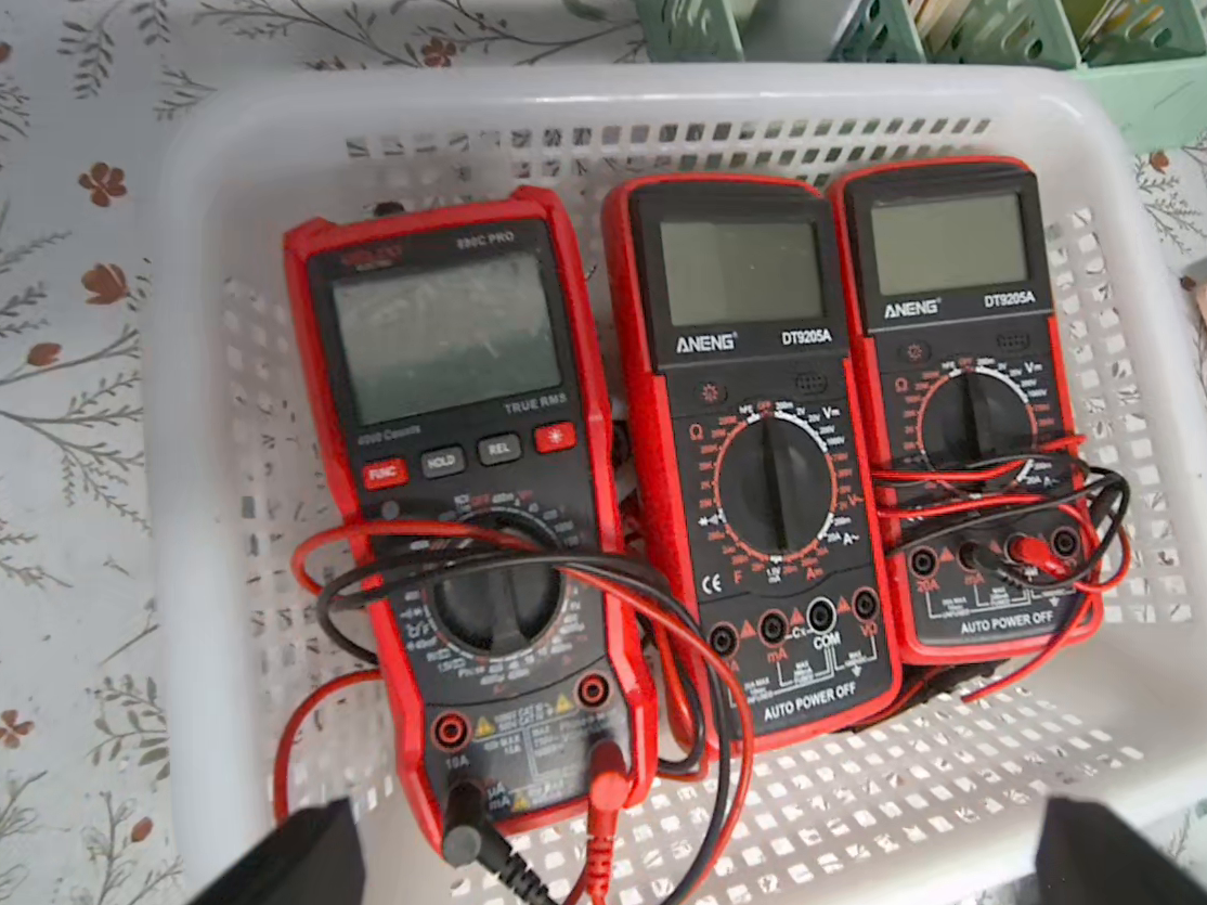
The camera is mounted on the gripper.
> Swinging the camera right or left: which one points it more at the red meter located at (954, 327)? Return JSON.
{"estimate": "right"}
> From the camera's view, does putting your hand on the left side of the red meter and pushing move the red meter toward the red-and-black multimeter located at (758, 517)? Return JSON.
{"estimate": "no"}
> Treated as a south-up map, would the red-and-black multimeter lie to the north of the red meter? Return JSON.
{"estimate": "yes"}
